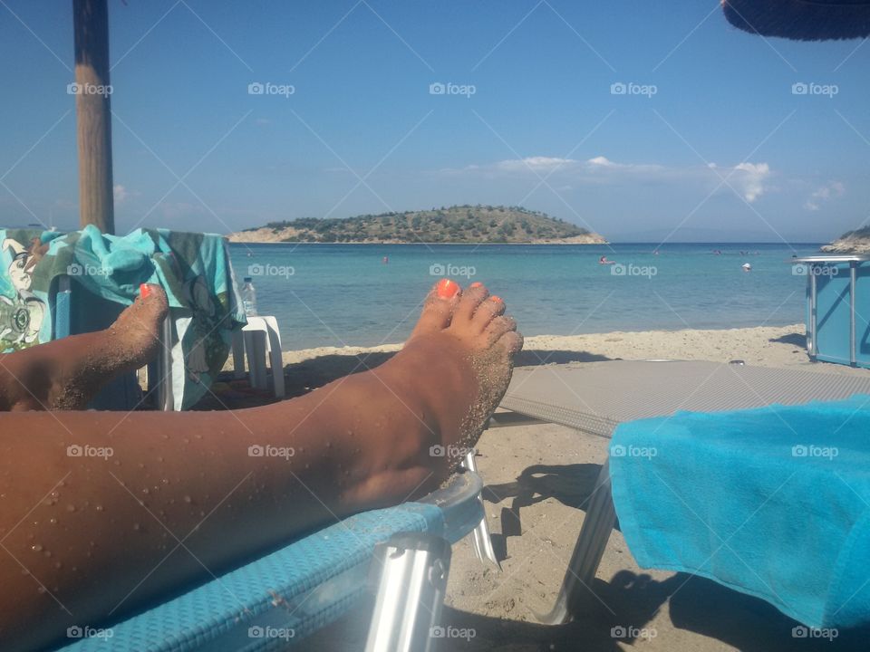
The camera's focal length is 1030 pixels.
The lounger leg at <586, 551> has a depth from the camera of 73.1 in.
